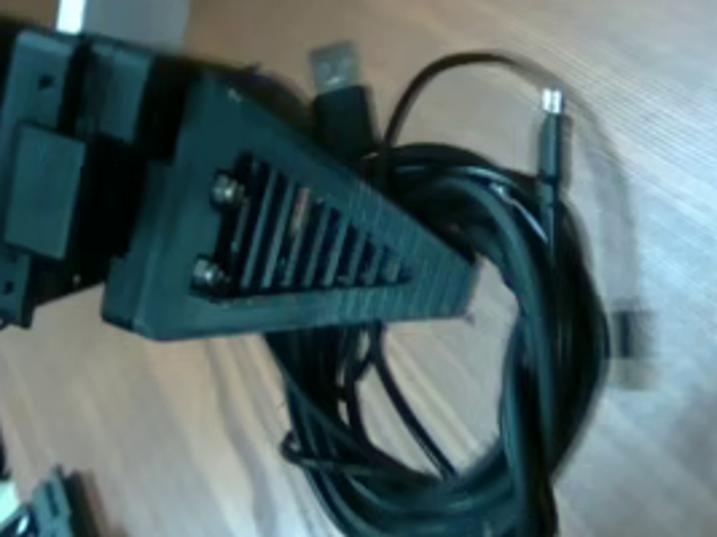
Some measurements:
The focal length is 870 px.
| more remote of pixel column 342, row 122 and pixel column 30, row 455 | pixel column 30, row 455 |
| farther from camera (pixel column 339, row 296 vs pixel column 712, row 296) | pixel column 712, row 296 |
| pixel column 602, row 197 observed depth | 406 mm |
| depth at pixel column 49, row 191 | 185 mm |
